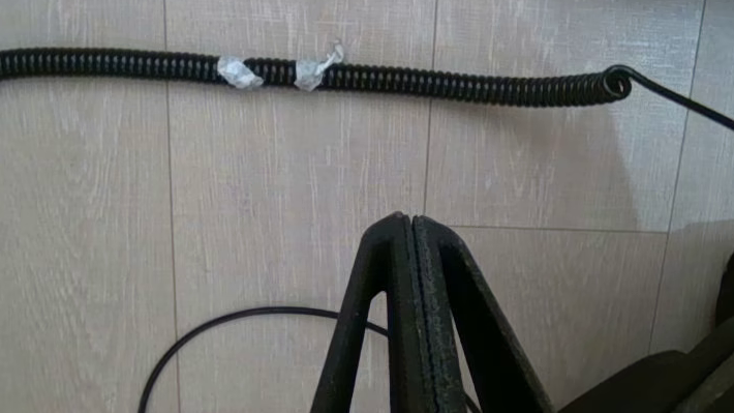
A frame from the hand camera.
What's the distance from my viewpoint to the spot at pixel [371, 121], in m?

0.542 metres

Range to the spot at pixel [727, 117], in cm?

54.9 centimetres

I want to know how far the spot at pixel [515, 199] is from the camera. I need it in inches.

22.0 inches

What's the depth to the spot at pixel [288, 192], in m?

0.551 metres

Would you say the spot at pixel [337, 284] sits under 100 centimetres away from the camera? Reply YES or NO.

YES

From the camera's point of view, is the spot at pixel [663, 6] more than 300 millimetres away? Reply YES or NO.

YES

